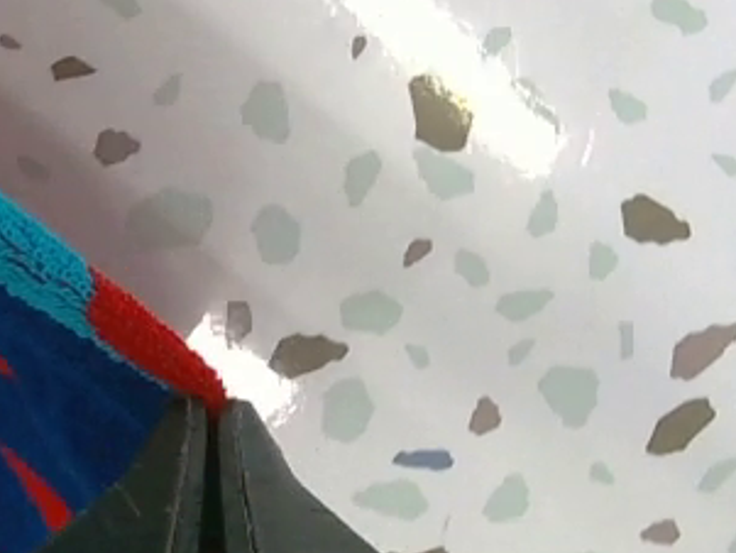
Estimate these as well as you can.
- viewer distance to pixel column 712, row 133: 0.25 m.
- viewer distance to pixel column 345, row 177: 0.24 m.
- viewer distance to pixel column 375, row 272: 0.25 m.
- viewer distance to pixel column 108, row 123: 0.22 m.
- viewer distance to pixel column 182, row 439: 0.12 m.
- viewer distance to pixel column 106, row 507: 0.09 m.
